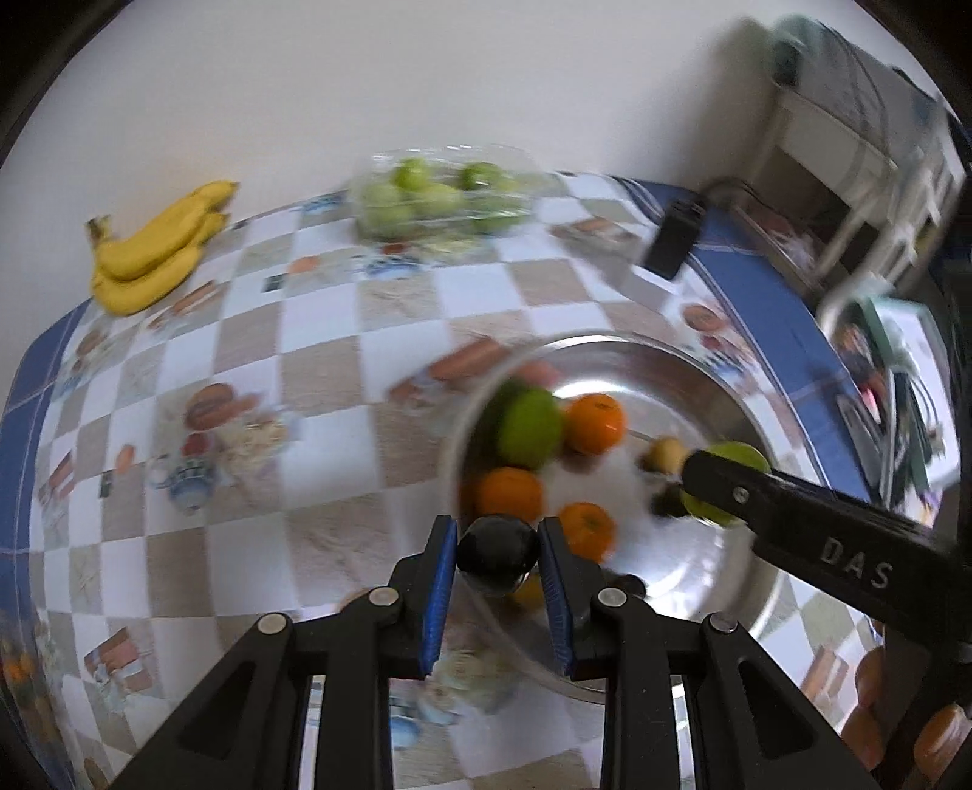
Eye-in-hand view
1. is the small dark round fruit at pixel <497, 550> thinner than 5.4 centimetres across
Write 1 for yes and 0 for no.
1
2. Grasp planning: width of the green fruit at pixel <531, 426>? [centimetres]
I'd estimate 3.6 centimetres.
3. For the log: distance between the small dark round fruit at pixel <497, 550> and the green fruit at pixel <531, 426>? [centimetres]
It comes to 10.9 centimetres.
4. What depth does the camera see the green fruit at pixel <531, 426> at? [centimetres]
Maybe 20.8 centimetres.
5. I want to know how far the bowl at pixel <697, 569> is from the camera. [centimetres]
That's 20.6 centimetres.
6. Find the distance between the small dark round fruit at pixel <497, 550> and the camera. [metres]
Close to 0.108 metres.
